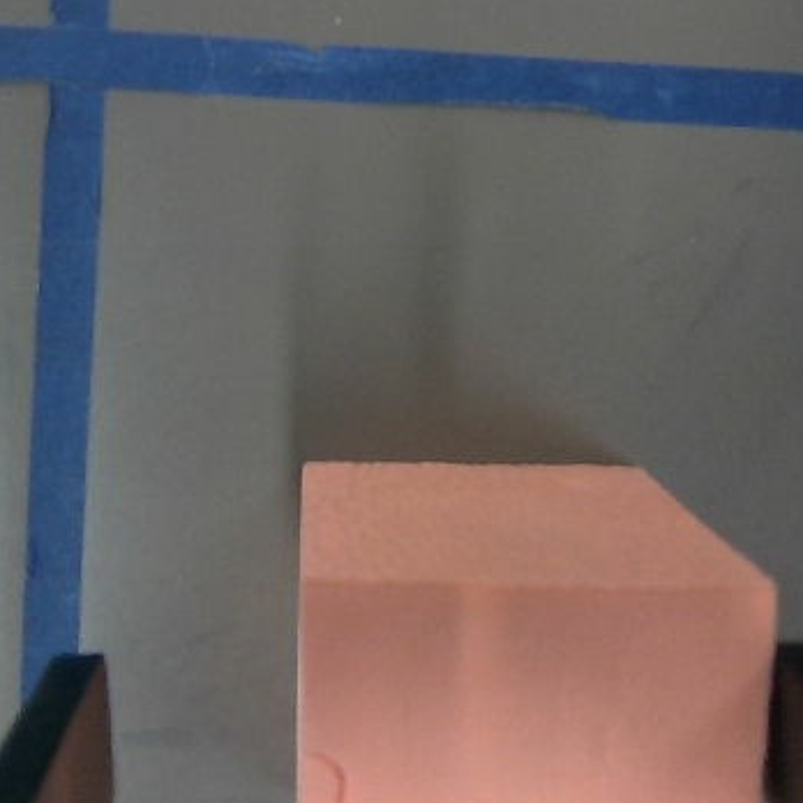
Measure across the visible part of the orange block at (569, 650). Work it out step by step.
True span: about 5.8 cm
Edges: (301, 650), (771, 650)
Span in the image = 771 - 301 = 470 px
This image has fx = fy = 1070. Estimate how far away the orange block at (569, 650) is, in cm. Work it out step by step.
Depth = focal length * true span / span in the image = 1070 * 5.8 / 470 = 13.2 cm
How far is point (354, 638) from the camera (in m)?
0.130
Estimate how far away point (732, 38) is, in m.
0.183
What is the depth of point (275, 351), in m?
0.185
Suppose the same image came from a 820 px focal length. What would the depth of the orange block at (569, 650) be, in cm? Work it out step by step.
Depth = focal length * true span / span in the image = 820 * 5.8 / 470 = 10.1 cm
